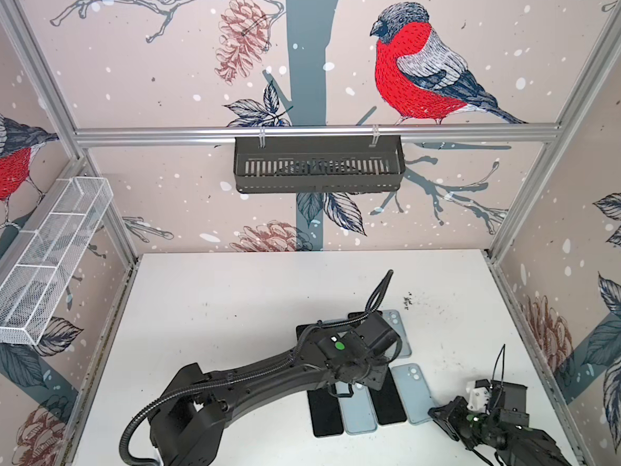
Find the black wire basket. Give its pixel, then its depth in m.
(322, 167), 1.091 m
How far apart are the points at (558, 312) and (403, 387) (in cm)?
45.2
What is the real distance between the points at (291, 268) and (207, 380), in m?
0.770
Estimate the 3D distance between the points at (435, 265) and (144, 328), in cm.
90.7
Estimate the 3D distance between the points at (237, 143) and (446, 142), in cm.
55.1
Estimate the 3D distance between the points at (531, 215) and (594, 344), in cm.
44.4
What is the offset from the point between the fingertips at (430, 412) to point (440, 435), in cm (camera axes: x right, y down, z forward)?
1.1, 4.0, -3.5
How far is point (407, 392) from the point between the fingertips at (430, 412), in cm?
7.7
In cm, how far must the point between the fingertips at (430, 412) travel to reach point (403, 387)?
8.9
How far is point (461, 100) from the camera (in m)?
0.938
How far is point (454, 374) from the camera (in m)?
0.990
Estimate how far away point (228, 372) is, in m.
0.506
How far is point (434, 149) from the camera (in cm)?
103.5
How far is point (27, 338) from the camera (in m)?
0.654
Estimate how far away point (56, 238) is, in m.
0.856
